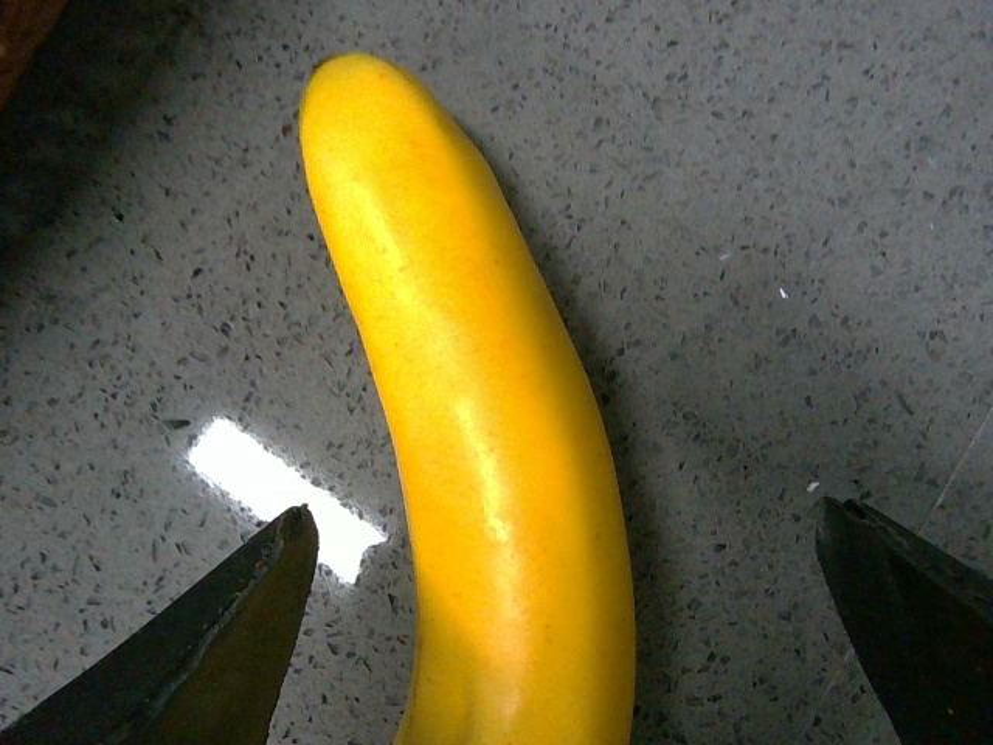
Q1. If I want the fingers aimed exactly at the yellow banana at (x=518, y=542), how do I shift them without going forward (metres)?
A1. 0.004 meters left and 0.003 meters down should do it.

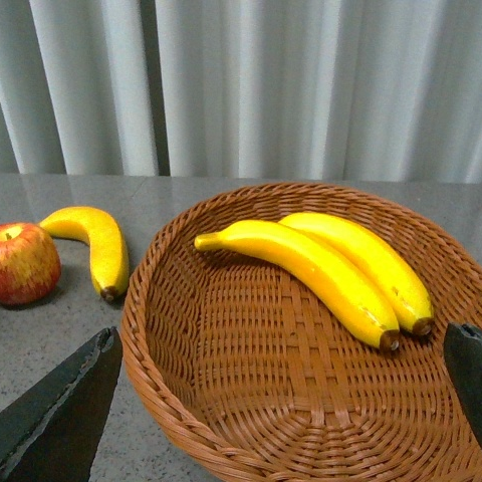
Q2. If I want the fingers aimed exactly at the wicker basket at (x=243, y=367), how do I shift them without going forward (metres)?
A2. 0.005 meters left and 0.145 meters down should do it.

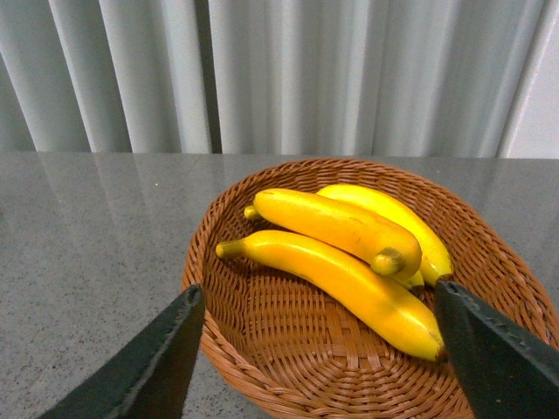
Q3. If I want the fingers aimed exactly at the wicker basket at (x=280, y=340), how do I shift them without going forward (metres)?
A3. 0.008 meters left and 0.147 meters down should do it.

